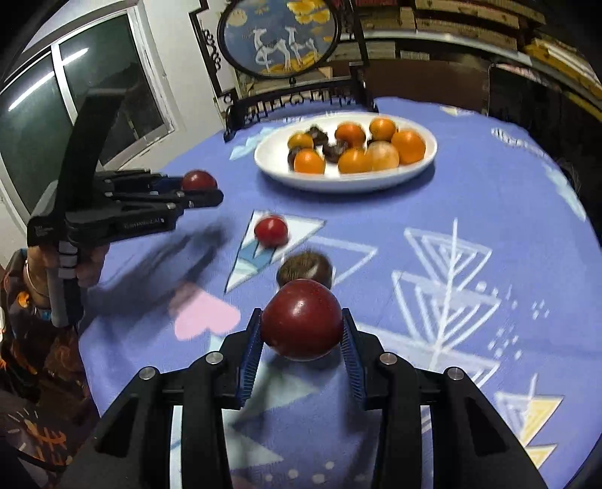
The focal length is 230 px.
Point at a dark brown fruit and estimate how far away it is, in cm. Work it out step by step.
Position in the image: (310, 265)
Endpoints: (279, 268), (332, 270)
Apparent span = √((332 − 279)² + (270 − 268)²) = 53 px
Physical span ≈ 3.8 cm
Distance = focal length × physical span ÷ apparent span = 230 × 3.8 ÷ 53 = 16.5 cm
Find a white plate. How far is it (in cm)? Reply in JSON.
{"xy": [270, 153], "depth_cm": 32.2}
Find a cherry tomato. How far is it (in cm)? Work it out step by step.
Position in the image: (270, 230)
Endpoints: (256, 237), (287, 227)
Apparent span = √((287 − 256)² + (237 − 227)²) = 33 px
Physical span ≈ 3.0 cm
Distance = focal length × physical span ÷ apparent span = 230 × 3.0 ÷ 33 = 20.9 cm
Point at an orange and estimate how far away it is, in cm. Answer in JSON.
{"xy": [410, 146], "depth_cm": 23.2}
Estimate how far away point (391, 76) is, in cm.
87.0
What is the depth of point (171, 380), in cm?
6.6
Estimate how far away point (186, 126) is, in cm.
118.0
